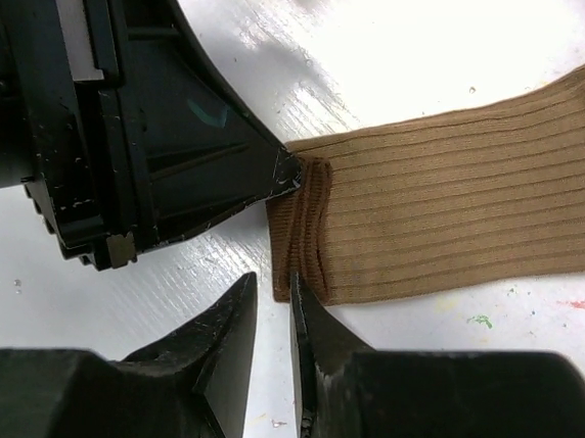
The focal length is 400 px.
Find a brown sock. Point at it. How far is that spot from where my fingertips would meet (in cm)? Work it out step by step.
Where the fingertips would meet: pixel (272, 284), depth ≈ 14.9 cm
Brown sock: pixel (473, 196), depth ≈ 17.7 cm
Ahead = object depth - fingertip depth = 17.7 - 14.9 = 2.8 cm
Right of the fingertips ≈ 8.8 cm
Down from the fingertips ≈ -3.5 cm
Distance = √(ahead² + right² + down²) = √(2.8² + 8.8² + (-3.5)²) = 9.9 cm
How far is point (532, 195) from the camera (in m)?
0.172
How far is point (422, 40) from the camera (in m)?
0.180
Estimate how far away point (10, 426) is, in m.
0.031
